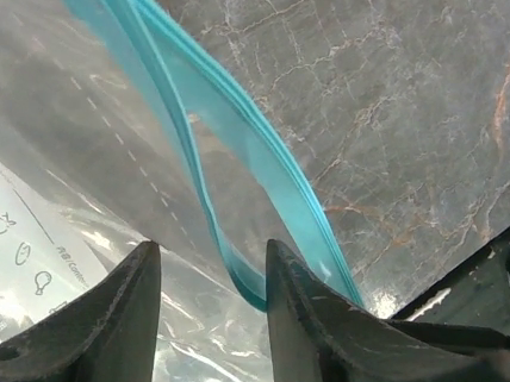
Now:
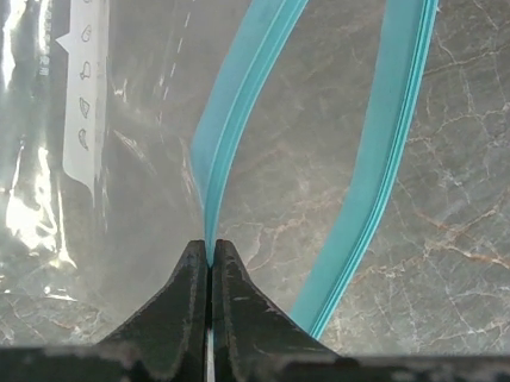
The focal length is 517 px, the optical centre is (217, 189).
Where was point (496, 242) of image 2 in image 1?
[345, 190]
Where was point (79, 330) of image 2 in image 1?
out of view
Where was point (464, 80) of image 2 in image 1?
[288, 30]
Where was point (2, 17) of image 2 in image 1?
out of view
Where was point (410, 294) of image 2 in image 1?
hidden
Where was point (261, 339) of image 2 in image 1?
on the gripper
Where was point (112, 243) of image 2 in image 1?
out of view
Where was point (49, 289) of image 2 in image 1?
out of view
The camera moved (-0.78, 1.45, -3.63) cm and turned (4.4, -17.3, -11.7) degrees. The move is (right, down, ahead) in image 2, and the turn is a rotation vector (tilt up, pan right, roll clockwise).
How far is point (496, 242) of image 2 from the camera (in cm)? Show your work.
Match in image 1: (345, 190)
Lens distortion: small
Without the rotation = (345, 190) rotated by (-4.4, 17.3, 11.7) degrees = (522, 280)
Shift in y = 280 - 242 = 38 px
Pixels from centre = 280 - 189 = 91 px
Depth = (focal length * move down - pixels from centre * move ahead) / shift = (517 * 1.45 - 91 * (-3.63)) / 38 = (749.65 - (-330.33)) / 38 = 1079.98 / 38 = 28.4 cm
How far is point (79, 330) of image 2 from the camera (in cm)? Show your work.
Match in image 1: out of view, so can't triangulate
Estimated depth ~ 27.3 cm
